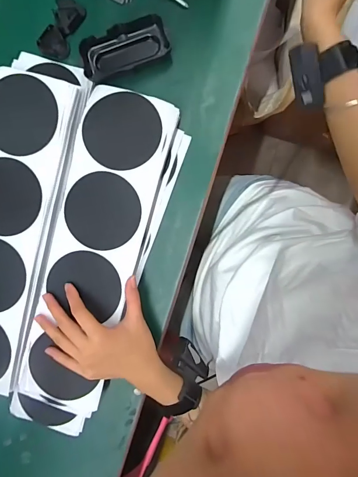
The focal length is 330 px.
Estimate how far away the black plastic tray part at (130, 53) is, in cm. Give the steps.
Edge pixels: (82, 63), (164, 30)
Physical size ≈ 10.9 cm
Size in the image = √((164 - 82)² + (63 - 30)²) = 88 px
Depth = focal length × physical size / size in the image = 330 × 10.9 / 88 = 40.9 cm
